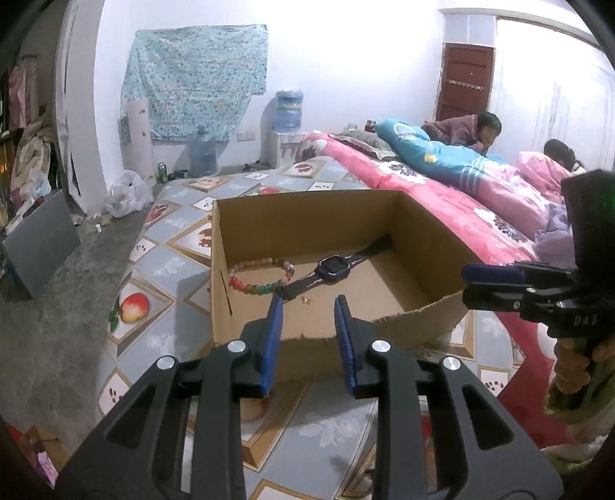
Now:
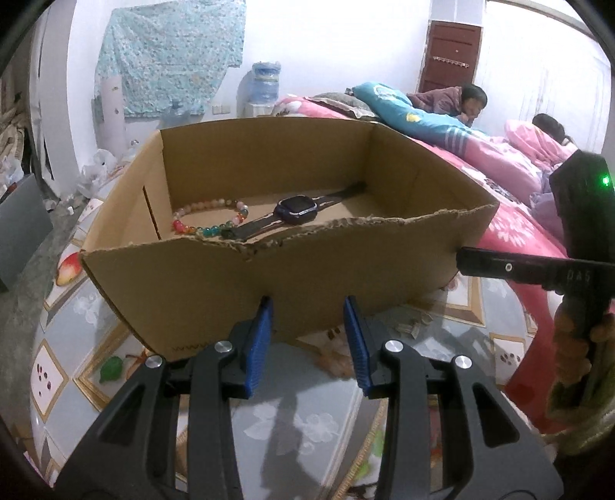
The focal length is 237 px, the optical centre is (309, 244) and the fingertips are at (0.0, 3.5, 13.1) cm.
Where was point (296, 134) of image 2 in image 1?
[332, 207]
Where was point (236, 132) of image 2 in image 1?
[282, 204]
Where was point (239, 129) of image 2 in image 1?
[284, 201]
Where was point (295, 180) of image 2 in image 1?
[329, 242]
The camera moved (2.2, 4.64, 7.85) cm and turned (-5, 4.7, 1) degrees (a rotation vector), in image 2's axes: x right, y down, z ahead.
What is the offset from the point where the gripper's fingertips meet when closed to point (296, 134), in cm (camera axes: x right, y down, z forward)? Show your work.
Same point in image 1: (332, 207)
Lens distortion: too large to triangulate
Depth ≈ 27.6 cm
Right of the camera ≈ -1.7 cm
Down from the camera ≈ -14.0 cm
Offset = (right, down, depth) - fingertips = (-1.7, -14.0, 27.6) - (0.0, 3.5, 13.1) = (-1.7, -17.5, 14.5) cm
Between the fingers? no
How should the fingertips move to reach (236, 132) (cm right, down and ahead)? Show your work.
Same point in image 1: (282, 204)
Lens distortion: too large to triangulate
Depth ≈ 24.8 cm
Right of the camera ≈ -8.6 cm
Down from the camera ≈ -13.2 cm
Offset = (right, down, depth) - fingertips = (-8.6, -13.2, 24.8) - (0.0, 3.5, 13.1) = (-8.6, -16.7, 11.7) cm
Between the fingers? no
